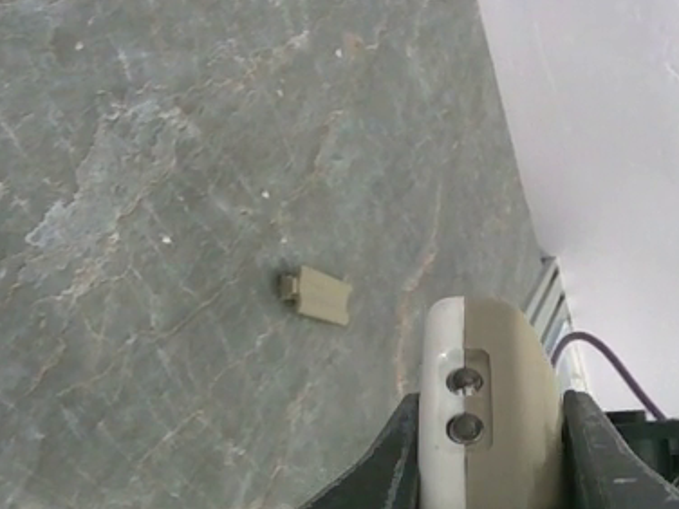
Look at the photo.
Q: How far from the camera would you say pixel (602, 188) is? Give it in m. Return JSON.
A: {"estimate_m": 0.748}
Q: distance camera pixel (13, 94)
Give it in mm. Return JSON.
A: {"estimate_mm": 284}
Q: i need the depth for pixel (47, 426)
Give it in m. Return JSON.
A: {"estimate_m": 0.274}
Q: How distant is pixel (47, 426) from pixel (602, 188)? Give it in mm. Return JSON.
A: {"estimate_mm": 603}
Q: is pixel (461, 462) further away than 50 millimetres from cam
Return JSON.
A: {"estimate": true}
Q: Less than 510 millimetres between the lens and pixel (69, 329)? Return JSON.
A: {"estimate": true}
